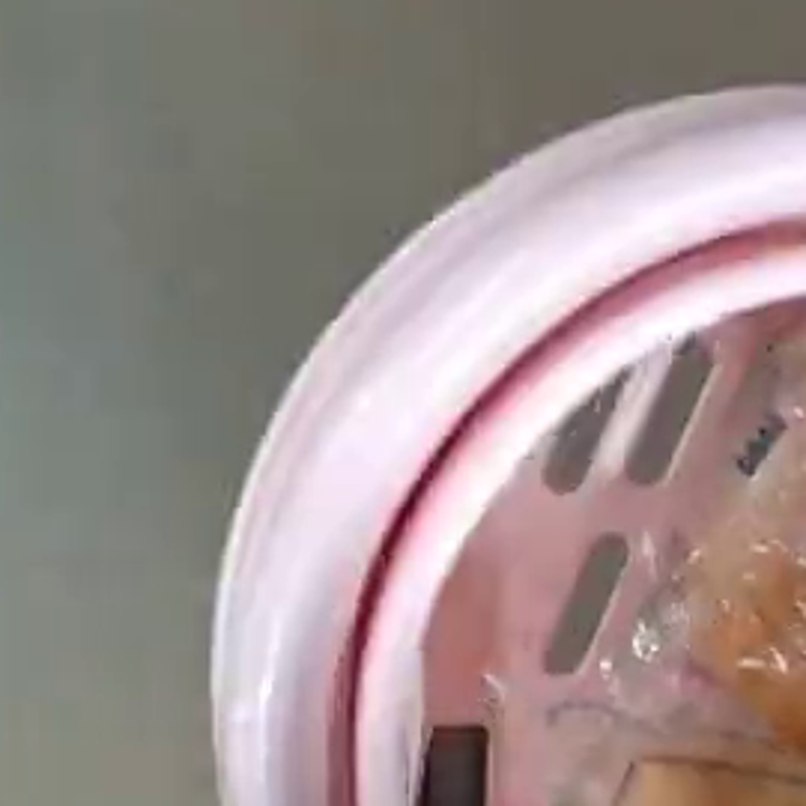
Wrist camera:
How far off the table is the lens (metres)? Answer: about 0.363 metres
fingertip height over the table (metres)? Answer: about 0.217 metres
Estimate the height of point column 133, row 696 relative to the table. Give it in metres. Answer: about 0.000 metres
